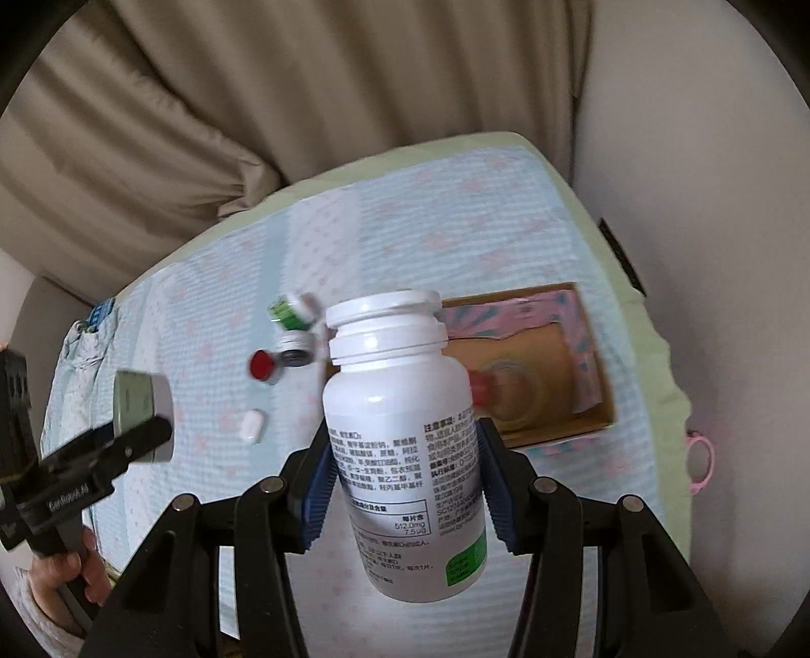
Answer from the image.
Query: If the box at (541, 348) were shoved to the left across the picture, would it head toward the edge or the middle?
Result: the middle
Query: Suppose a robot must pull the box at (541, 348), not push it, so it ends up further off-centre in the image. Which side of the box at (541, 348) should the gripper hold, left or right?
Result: right
